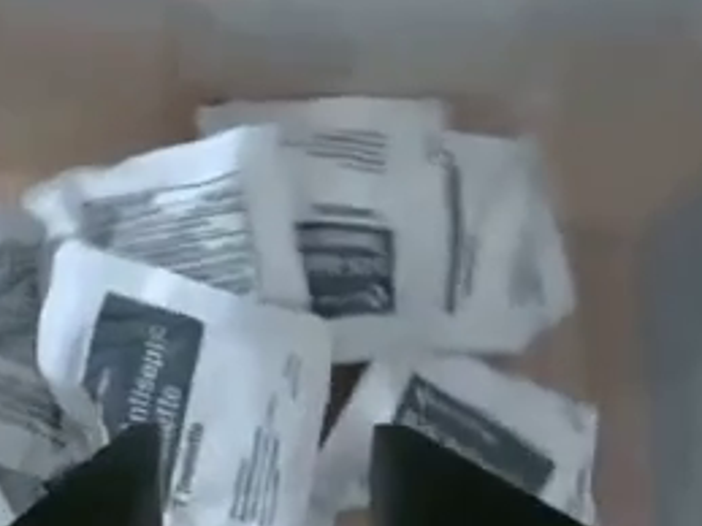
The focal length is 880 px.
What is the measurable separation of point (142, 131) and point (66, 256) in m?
0.036

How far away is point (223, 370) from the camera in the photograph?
16.4 centimetres

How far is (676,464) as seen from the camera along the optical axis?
0.682 ft

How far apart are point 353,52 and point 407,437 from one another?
115 mm

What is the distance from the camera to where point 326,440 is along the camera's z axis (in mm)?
173

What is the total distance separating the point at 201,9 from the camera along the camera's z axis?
0.186 metres

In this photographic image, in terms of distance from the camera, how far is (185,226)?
169mm

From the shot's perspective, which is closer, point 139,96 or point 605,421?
point 139,96

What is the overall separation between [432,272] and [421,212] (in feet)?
0.042

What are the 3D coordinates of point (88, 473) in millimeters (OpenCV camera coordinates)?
(-27, 21, 85)

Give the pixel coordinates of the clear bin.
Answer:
(207,405)

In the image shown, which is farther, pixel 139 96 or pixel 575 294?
pixel 575 294

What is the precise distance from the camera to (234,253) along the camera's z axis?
0.561 ft

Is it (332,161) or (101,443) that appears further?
(332,161)

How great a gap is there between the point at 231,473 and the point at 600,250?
0.101 metres

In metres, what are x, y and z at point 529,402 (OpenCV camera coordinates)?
(0.036, 0.030, 0.193)

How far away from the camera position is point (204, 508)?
15.9cm

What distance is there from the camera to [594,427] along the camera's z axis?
0.201 m
